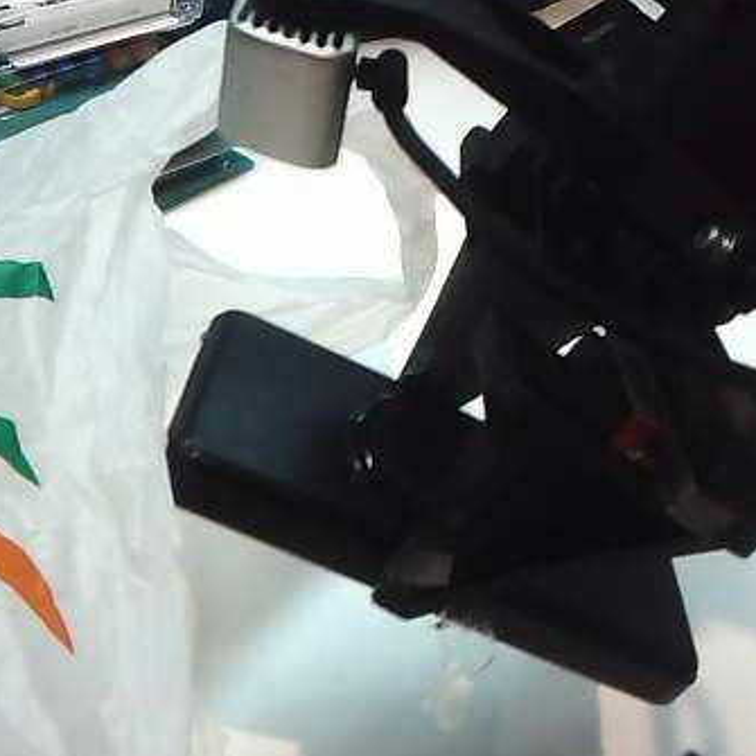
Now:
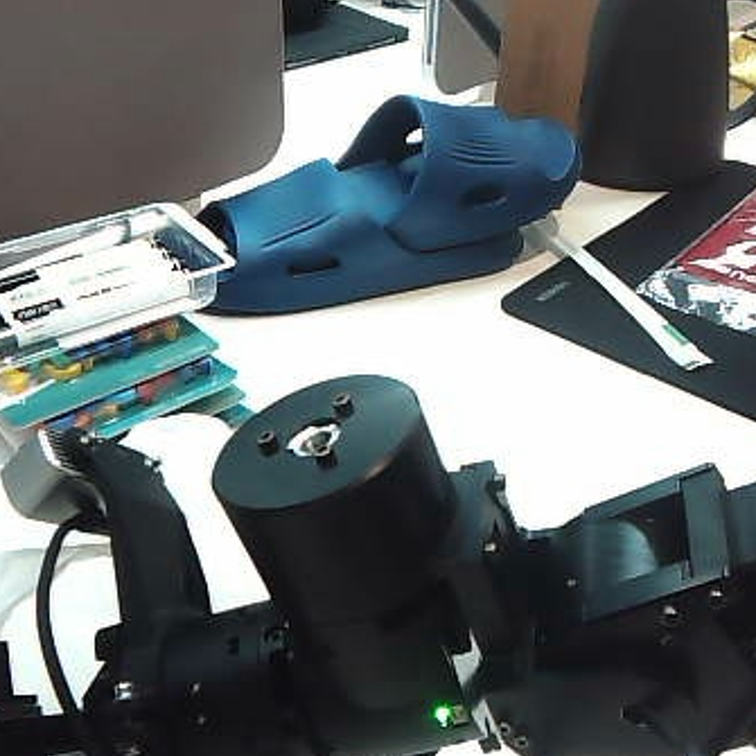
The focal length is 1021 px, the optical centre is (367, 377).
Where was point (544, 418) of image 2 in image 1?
hidden
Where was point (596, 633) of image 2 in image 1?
moved
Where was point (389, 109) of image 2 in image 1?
out of view
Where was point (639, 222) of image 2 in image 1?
out of view
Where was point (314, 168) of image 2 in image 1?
out of view
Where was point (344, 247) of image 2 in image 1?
out of view
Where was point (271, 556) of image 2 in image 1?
moved
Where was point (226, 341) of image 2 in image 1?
hidden
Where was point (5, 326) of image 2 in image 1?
out of view
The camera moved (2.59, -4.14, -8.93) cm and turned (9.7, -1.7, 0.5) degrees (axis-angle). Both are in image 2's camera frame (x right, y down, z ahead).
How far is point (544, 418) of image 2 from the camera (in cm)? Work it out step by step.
In image 1: hidden, so can't triangulate
Depth by eye ≈ 62.2 cm
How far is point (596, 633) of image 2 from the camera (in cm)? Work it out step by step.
In image 1: it moved, so can't triangulate
Depth by eye ≈ 26.8 cm
